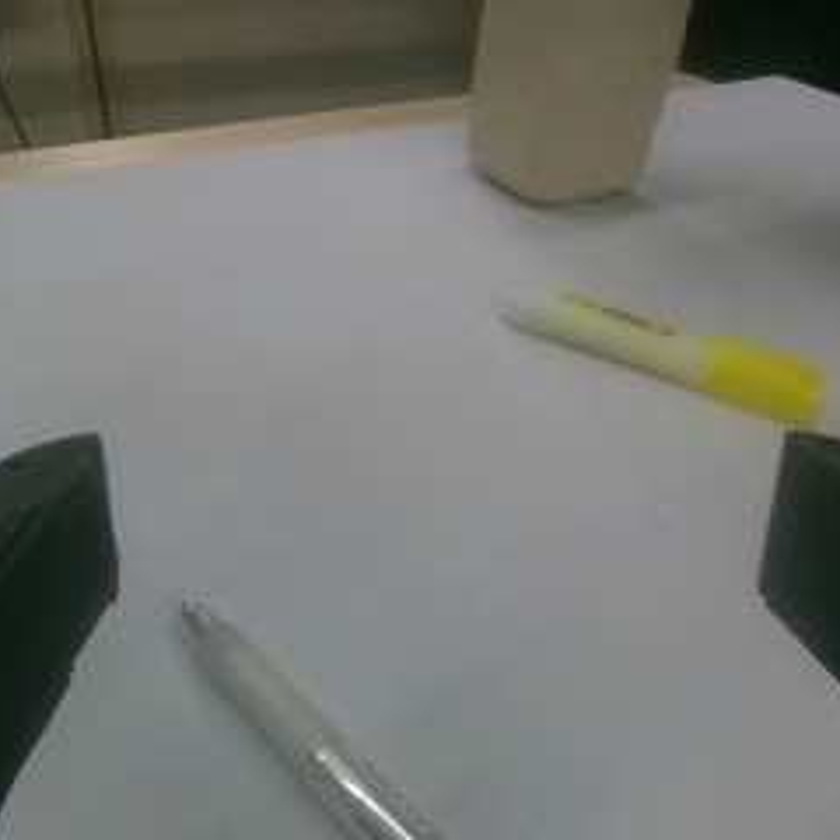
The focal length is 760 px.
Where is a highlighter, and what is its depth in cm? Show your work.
Location: (743, 372)
Edge pixels: (515, 291), (822, 400)
Apparent size = √((822 − 515)² + (400 − 291)²) = 326 px
Physical size ≈ 11.7 cm
Distance = focal length × physical size / apparent size = 760 × 11.7 / 326 = 27.3 cm
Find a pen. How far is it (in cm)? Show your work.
Location: (306, 740)
Edge pixels: (277, 750), (317, 711)
Apparent size = √((317 − 277)² + (750 − 711)²) = 56 px
Physical size ≈ 1.2 cm
Distance = focal length × physical size / apparent size = 760 × 1.2 / 56 = 16.3 cm
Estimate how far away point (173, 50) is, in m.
1.429
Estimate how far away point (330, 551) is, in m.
0.215
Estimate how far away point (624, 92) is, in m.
0.374
